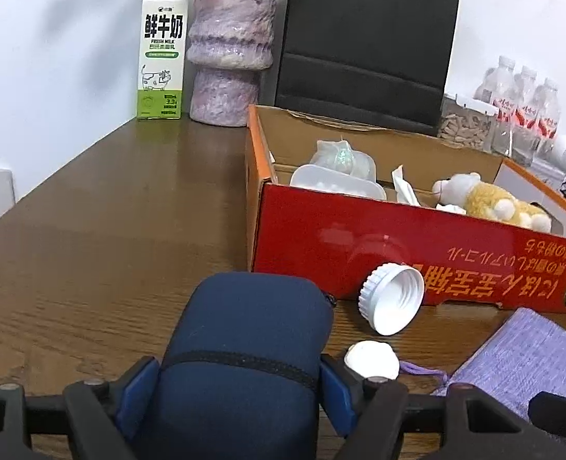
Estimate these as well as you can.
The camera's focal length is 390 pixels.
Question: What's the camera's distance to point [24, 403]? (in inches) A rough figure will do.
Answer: ~3 inches

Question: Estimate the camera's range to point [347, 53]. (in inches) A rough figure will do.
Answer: ~21 inches

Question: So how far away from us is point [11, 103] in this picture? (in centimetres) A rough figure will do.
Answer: ~65 centimetres

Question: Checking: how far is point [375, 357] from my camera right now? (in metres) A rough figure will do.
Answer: ~0.18 metres

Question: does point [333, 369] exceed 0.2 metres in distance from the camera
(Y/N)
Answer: N

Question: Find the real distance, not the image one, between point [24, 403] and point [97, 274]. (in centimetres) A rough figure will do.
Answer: ~16 centimetres

